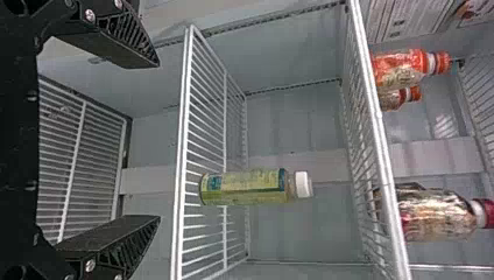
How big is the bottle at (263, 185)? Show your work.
Real size ≈ 19.2 cm
Endpoints: (199, 190), (311, 183)
Size in pixels = √((311 − 199)² + (190 − 183)²) = 112 px
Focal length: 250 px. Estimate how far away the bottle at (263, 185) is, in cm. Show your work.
Distance = focal length × real size ÷ size in pixels = 250 × 19.2 ÷ 112 = 42.9 cm
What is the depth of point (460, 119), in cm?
62.2
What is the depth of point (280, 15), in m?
0.467
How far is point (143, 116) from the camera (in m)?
0.900
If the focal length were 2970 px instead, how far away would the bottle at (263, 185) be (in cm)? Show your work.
Distance = focal length × real size ÷ size in pixels = 2970 × 19.2 ÷ 112 = 509.1 cm
